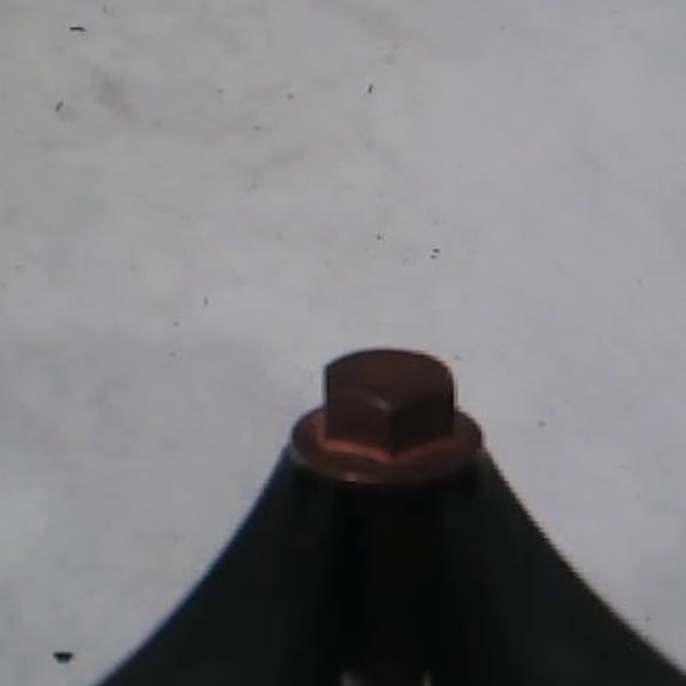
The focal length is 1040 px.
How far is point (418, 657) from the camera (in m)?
0.106
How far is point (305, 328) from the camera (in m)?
0.269
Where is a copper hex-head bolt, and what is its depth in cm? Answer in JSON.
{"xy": [389, 425], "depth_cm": 10.0}
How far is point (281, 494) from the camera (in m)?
0.101
